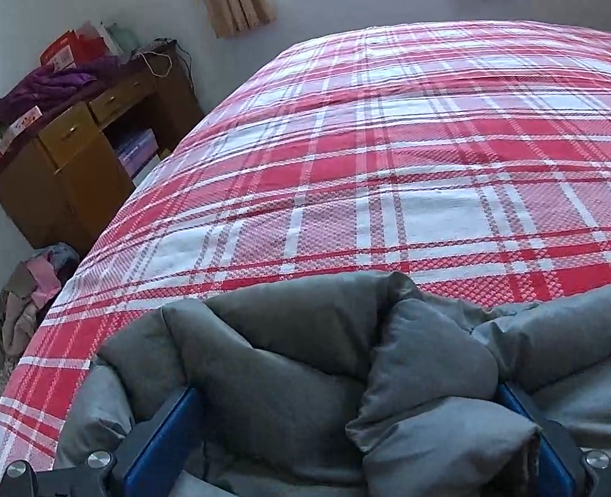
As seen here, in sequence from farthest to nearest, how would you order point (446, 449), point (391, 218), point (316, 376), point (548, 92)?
point (548, 92)
point (391, 218)
point (316, 376)
point (446, 449)

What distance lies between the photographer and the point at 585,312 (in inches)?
3.49

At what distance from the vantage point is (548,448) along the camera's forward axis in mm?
58

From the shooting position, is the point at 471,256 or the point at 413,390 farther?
the point at 471,256

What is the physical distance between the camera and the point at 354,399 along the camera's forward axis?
10.2 cm

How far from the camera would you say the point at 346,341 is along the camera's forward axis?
0.11 m

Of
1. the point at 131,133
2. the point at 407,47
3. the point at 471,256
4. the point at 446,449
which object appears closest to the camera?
the point at 446,449

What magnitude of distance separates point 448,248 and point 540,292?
0.05 metres

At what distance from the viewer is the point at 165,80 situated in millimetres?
1578

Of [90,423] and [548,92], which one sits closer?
[90,423]

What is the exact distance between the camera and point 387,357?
95mm

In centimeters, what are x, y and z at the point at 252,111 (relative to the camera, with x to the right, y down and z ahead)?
(-7.0, -17.5, 41.3)

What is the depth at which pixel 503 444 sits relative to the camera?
0.06 m

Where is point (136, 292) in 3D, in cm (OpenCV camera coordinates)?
(-10.9, 2.5, 19.9)

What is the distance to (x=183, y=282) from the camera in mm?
189

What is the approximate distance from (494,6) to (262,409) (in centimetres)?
193.1

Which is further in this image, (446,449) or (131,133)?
(131,133)

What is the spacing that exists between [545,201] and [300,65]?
0.54m

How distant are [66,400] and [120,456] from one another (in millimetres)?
131

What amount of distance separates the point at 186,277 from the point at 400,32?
2.391 feet

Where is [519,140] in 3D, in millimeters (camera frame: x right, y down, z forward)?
(145, -80, 197)

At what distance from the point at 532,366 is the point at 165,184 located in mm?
330

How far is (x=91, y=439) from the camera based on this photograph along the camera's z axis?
0.273ft
